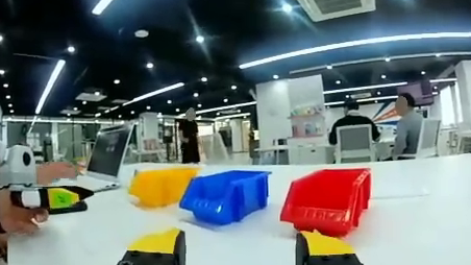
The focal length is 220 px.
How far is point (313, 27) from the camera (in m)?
3.174
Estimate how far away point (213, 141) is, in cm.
250.0
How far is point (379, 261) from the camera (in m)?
0.181
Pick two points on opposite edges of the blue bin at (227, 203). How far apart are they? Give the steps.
Actual span ≈ 17.5 cm
Edge pixels: (182, 198), (267, 198)
Span in the image = 267 - 182 = 85 px
